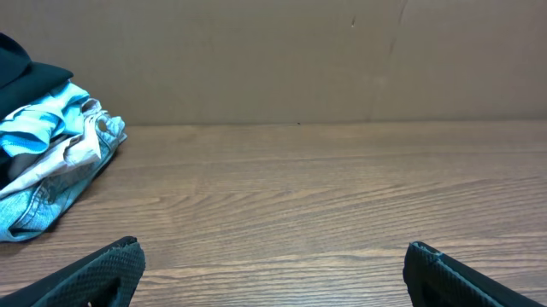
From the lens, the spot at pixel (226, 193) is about 0.403 m away.
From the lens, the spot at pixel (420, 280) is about 0.086 m away.
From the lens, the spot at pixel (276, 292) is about 0.270 m away.
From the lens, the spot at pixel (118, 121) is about 0.501 m away.
